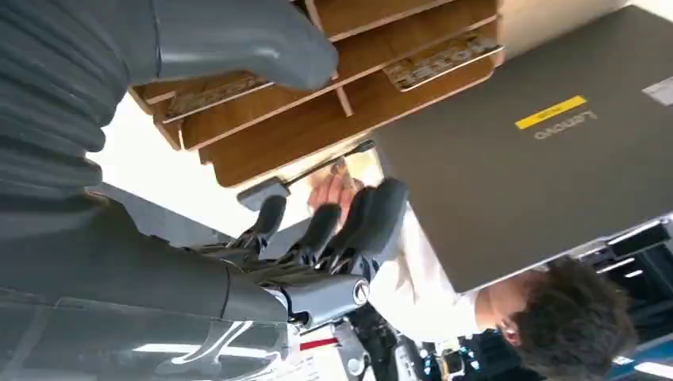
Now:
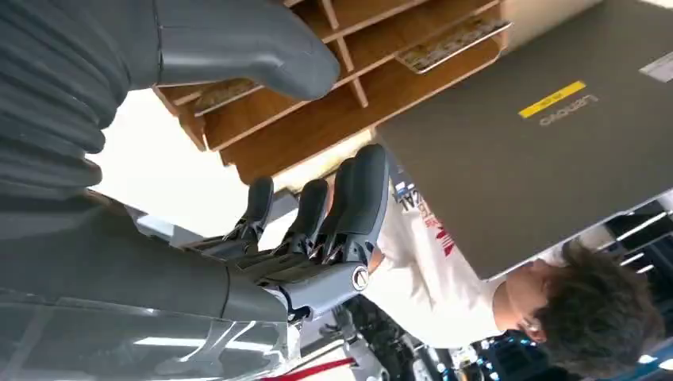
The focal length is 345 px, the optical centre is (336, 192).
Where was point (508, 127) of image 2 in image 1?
[503, 138]
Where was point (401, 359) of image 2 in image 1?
[384, 344]
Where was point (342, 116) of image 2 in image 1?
[326, 123]
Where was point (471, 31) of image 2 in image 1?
[462, 50]
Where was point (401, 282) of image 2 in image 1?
[389, 276]
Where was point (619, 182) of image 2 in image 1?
[605, 207]
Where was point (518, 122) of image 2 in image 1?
[514, 134]
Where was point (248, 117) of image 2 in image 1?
[227, 119]
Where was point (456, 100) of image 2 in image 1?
[454, 103]
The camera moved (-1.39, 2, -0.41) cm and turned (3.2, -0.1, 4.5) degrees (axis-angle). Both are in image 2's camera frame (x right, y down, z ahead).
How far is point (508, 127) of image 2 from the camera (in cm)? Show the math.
Same point in image 1: (503, 138)
Lens distortion: small
With the camera's turn undone = (503, 138) rotated by (-3.2, 0.1, -4.5) degrees = (498, 145)
Disparity in y = 145 - 127 = 18 px
Pixels from centre = 145 - 192 = -47 px
Depth = (focal length * move down - pixels from centre * move ahead) / disparity = (345 * 2 - (-47) * (-0.41)) / 18 = (690 - 19.27) / 18 = 670.73 / 18 = 37.3 cm
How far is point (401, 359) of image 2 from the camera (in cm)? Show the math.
Same point in image 1: (384, 344)
Lens distortion: small
With the camera's turn undone = (384, 344) rotated by (-3.2, 0.1, -4.5) degrees = (399, 363)
Disparity in y = 363 - 359 = 4 px, too small to triangulate
Depth ~ 196.8 cm
